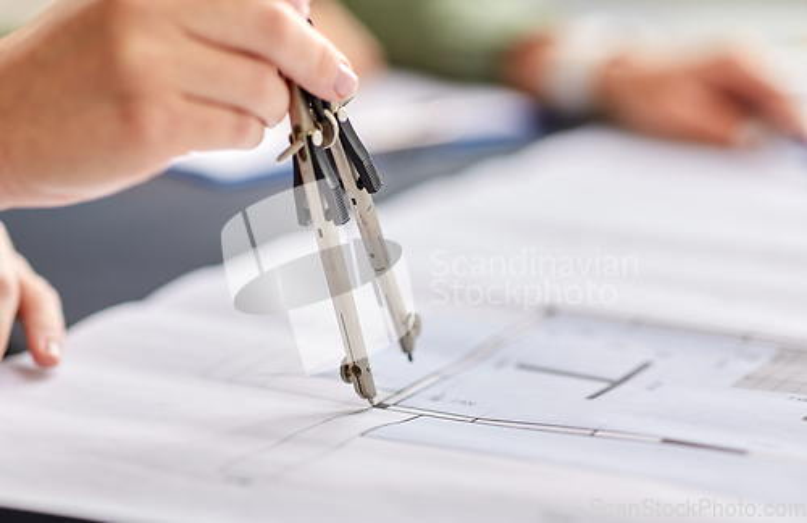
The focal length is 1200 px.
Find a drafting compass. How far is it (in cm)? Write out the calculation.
Pixel: (330, 209)
Endpoints: (297, 86), (372, 402)
Span in pixels = √((372 - 297)² + (402 - 86)²) = 325 px
Physical span ≈ 13.0 cm
Depth = focal length · physical span / span in pixels = 1200 · 13.0 / 325 = 48.0 cm
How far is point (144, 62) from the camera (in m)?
0.469
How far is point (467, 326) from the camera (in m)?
0.598
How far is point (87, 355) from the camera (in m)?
0.555
